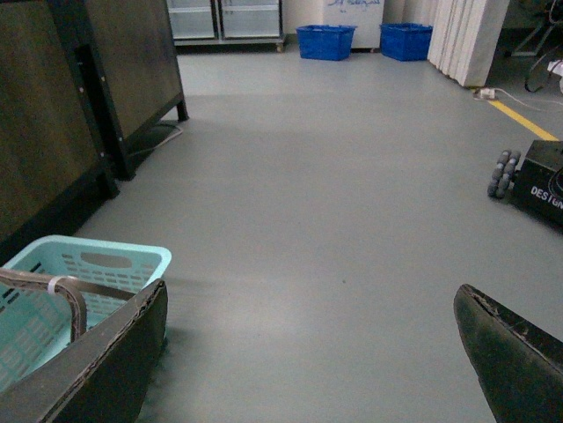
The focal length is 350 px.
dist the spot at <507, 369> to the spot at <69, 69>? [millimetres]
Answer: 1166
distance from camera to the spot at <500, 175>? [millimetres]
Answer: 1095
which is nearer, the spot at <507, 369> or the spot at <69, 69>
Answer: spot at <507, 369>
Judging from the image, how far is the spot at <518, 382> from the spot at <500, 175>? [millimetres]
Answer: 1213
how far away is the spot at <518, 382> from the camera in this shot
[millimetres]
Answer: 76
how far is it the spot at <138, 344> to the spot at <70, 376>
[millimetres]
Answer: 18
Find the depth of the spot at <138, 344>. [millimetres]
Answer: 81
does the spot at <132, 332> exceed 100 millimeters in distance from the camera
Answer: No.
